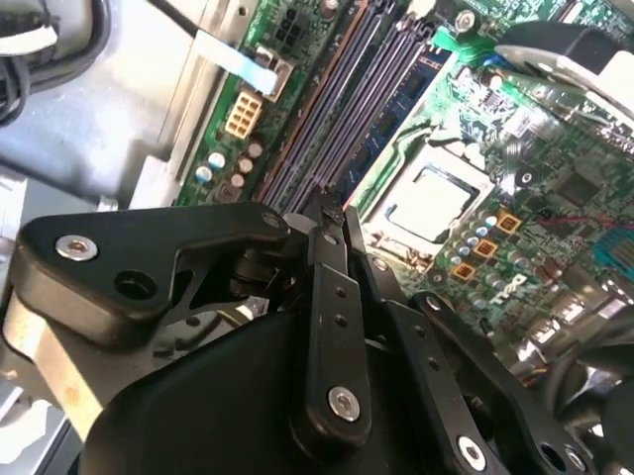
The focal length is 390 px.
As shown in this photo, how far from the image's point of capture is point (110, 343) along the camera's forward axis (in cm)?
6.6

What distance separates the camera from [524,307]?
9.98 inches

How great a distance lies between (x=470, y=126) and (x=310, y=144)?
7.9cm

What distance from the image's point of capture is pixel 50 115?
7.79 inches

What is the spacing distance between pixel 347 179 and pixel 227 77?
71mm

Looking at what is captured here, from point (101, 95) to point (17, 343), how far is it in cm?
16.2

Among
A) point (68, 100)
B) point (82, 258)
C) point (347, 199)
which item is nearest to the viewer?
point (82, 258)

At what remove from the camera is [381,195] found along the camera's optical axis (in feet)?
0.67

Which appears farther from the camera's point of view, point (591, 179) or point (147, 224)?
point (591, 179)

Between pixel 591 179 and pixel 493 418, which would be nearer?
pixel 493 418

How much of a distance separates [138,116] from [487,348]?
19.1cm

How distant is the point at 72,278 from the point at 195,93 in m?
0.15

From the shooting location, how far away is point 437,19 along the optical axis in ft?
0.49

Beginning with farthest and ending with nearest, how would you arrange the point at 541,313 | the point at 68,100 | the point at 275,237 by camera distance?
the point at 541,313 → the point at 68,100 → the point at 275,237

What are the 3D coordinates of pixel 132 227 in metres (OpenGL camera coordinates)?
(-0.039, 0.002, -0.082)

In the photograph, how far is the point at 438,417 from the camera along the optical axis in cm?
6.8

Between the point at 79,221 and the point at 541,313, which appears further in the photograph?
the point at 541,313

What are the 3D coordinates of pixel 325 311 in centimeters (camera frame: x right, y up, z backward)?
(0.2, -1.6, -8.4)

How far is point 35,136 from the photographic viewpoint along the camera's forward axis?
0.20 meters

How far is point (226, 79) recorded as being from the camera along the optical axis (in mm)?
177

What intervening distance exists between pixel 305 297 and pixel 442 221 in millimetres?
141

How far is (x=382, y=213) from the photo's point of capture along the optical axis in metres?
0.21

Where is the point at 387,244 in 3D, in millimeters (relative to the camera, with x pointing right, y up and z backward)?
(41, -5, -221)
